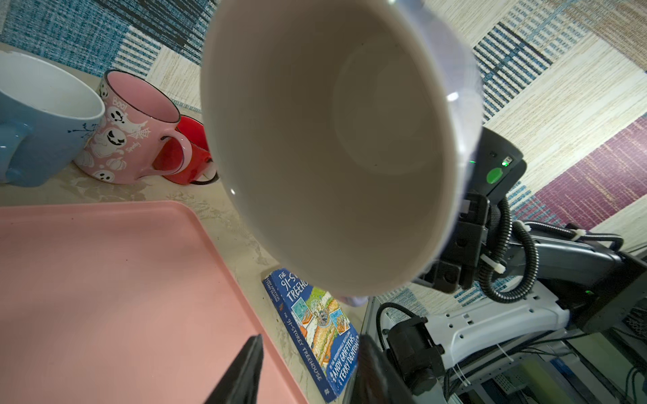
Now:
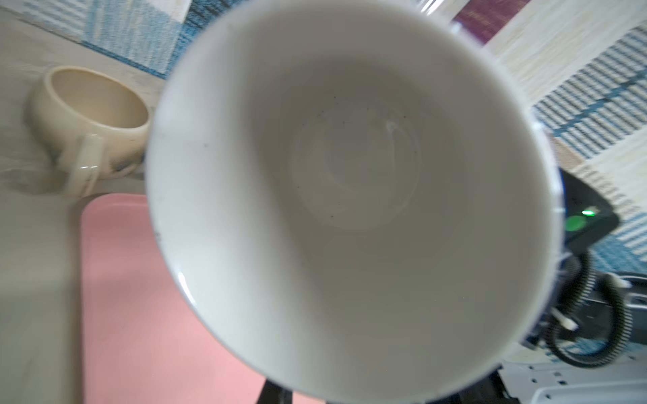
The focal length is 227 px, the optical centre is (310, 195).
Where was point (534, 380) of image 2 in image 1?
[451, 325]
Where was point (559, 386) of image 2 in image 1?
[468, 326]
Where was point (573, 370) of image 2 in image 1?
[475, 307]
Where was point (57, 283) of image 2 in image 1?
out of view
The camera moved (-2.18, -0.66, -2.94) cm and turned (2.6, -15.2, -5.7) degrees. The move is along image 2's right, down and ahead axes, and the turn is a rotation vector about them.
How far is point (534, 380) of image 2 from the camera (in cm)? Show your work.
Same point in image 1: (451, 325)
Lens distortion: small, but non-square pixels can throw off triangulation
Depth ≈ 31.9 cm
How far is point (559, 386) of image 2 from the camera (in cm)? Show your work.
Same point in image 1: (468, 326)
Lens distortion: small, but non-square pixels can throw off triangulation
Depth ≈ 30.2 cm
